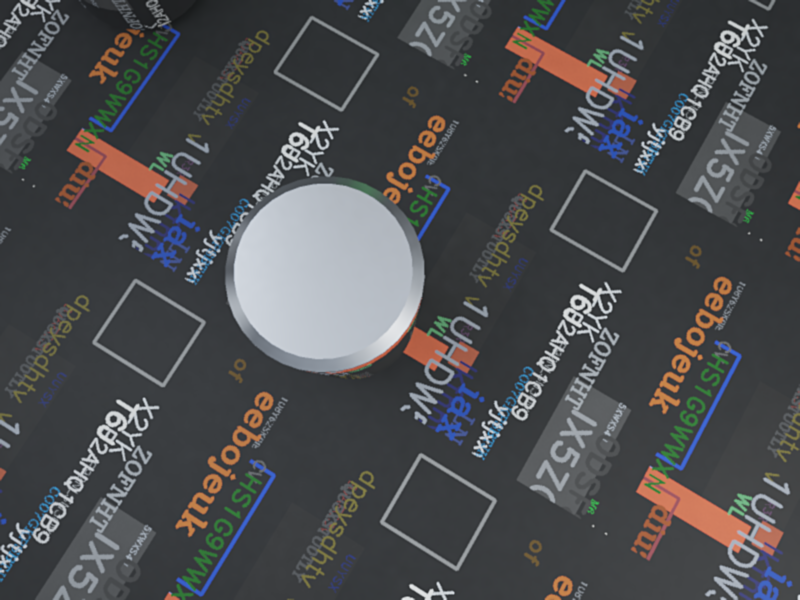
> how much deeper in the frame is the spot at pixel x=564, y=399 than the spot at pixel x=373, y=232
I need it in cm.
11.3 cm
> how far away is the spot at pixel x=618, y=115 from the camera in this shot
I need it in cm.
34.1 cm
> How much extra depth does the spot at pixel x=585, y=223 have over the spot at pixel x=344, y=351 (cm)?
13.2 cm
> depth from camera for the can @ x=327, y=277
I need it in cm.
20.4 cm
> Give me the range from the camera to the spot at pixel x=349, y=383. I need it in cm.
32.0 cm
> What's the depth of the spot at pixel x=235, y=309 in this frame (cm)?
20.5 cm
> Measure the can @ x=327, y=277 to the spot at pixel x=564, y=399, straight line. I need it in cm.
16.7 cm
